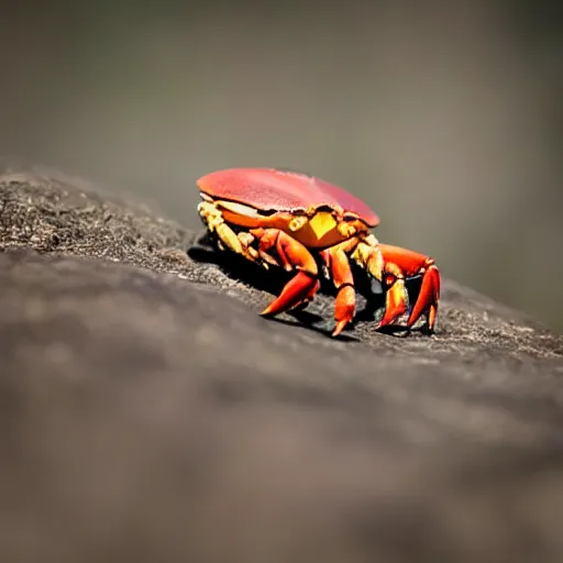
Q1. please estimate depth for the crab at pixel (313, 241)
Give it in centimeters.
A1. Depth: 19.7 cm.

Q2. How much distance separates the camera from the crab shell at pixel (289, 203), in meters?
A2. About 0.196 m from the camera.

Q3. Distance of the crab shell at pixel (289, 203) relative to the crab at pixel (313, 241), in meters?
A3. Straight line: 0.010 m.

